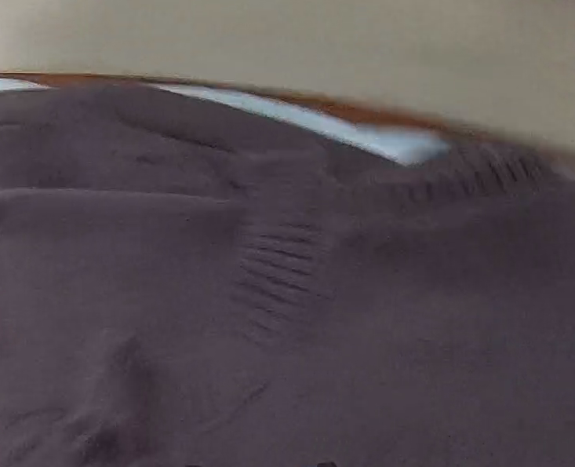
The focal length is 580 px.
Q1. Does the point at (292, 300) lie farther from the camera than the point at (74, 23)?
A1. no

Q2. Check which of the point at (385, 307) and the point at (280, 37) is farther from the camera.
A2. point at (280, 37)

Q3. Tell me the distance between the point at (292, 300) and the point at (530, 285). Measure in meters. Leave out the unit.
A3. 0.122

Q4. What distance is the point at (530, 285) from the camera at? Measure in meters. Leave out the unit.
A4. 0.278

Q5. In three-dimensional space, how far apart are the point at (280, 37) and the point at (385, 307)? Measure in meters. Leave out the unit.
A5. 0.208

Q6. Determine whether the point at (11, 5) is located at a distance greater than 0.7 m from the camera.
A6. no

Q7. Distance of the point at (110, 13) from the lens? Measure in meters. Leave out the unit.
A7. 0.418

